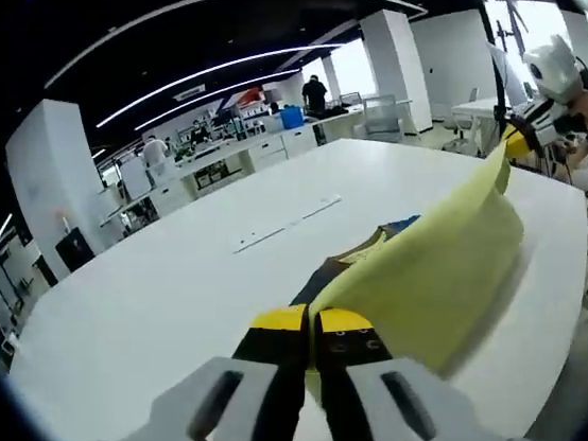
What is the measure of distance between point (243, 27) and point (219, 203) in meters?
3.795

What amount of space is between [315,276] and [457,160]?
567mm

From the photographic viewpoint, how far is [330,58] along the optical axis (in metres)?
4.764

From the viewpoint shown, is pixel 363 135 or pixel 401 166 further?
pixel 363 135

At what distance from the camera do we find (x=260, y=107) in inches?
209.81

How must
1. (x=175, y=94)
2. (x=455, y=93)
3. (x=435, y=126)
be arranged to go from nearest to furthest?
1. (x=455, y=93)
2. (x=435, y=126)
3. (x=175, y=94)

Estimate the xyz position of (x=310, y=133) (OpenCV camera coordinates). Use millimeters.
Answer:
(179, -997, 2418)

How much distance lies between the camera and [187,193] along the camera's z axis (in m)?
2.134

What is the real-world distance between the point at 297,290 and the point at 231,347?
5.58 inches

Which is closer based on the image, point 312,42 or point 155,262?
point 155,262

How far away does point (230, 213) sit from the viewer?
721mm

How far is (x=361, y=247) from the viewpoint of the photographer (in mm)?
374

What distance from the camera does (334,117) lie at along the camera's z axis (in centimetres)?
250.0

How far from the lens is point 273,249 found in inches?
18.90

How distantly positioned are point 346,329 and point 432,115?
519.2 centimetres

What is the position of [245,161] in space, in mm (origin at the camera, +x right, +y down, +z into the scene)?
(-570, -684, 2524)

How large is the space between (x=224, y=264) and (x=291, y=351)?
448 millimetres

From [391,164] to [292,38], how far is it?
5.025 meters

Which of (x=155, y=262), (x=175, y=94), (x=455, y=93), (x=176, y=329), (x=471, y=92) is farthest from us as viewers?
(x=175, y=94)

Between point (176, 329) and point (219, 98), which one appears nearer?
point (176, 329)

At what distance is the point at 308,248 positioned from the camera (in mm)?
445

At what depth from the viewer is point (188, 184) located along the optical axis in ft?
7.584

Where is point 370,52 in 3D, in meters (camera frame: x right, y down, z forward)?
(1.441, -3.264, 3.259)
